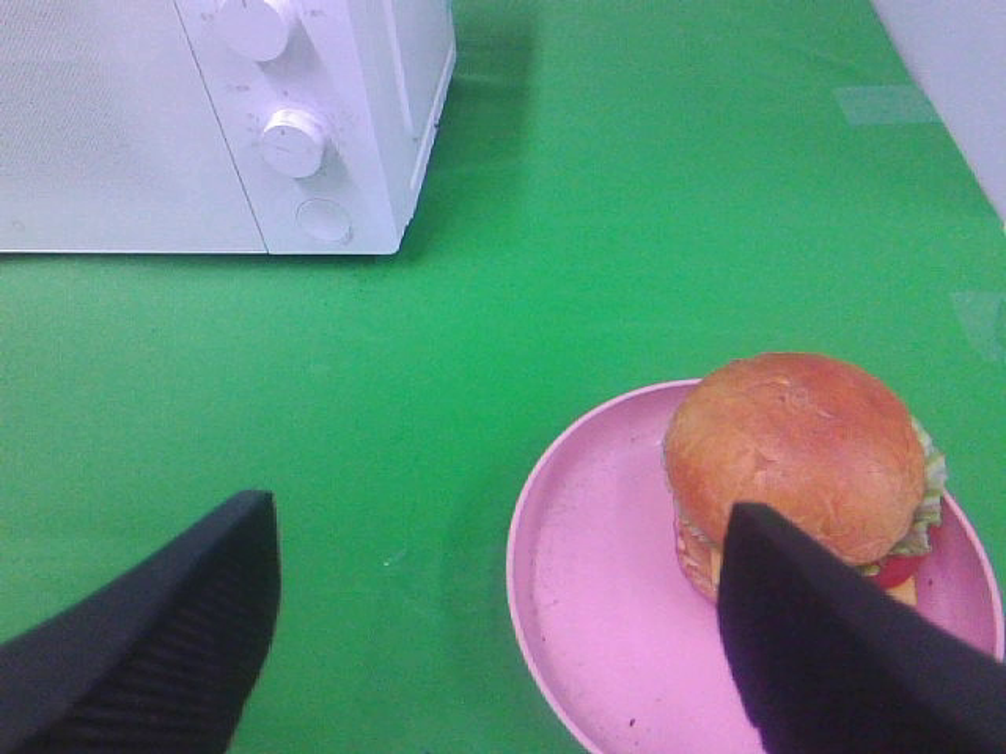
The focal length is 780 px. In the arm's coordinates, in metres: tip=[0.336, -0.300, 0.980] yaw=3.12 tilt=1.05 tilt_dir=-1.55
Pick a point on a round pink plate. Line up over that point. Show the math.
Round pink plate: pixel (605, 583)
Spot straight below the gripper: below the picture
Error right in the picture ≈ 0.035 m
Error up in the picture ≈ 0.094 m
Picture right, in the arm's axes = (cos(yaw), sin(yaw)) = (cos(3.12), sin(3.12)) = (-1.000, 0.022)
Picture up, in the arm's axes = (-sin(yaw), cos(yaw)) = (-0.022, -1.000)
Move = error right · picture right + error up · picture up = 0.035 · (-1.000, 0.022) + 0.094 · (-0.022, -1.000) = (-0.037, -0.093) m
Target = tip + move = (0.336, -0.300) + (-0.037, -0.093) = (0.299, -0.393) m
Length of the move = √((-0.037)² + (-0.093)²) = 0.100 m
Lined up before moving (within 0.02 m)? 0.100 ≥ 0.02, so no
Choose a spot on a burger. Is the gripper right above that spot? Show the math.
Burger: pixel (794, 456)
Spot straight below the gripper: below the picture
Error right in the picture ≈ 0.102 m
Error up in the picture ≈ 0.101 m
Picture right, in the arm's axes = (cos(yaw), sin(yaw)) = (cos(3.12), sin(3.12)) = (-1.000, 0.022)
Picture up, in the arm's axes = (-sin(yaw), cos(yaw)) = (-0.022, -1.000)
Move = error right · picture right + error up · picture up = 0.102 · (-1.000, 0.022) + 0.101 · (-0.022, -1.000) = (-0.104, -0.099) m
Target = tip + move = (0.336, -0.300) + (-0.104, -0.099) = (0.232, -0.399) m
Length of the move = √((-0.104)² + (-0.099)²) = 0.144 m
Lined up (within 0.02 m)? 0.144 ≥ 0.02, so no
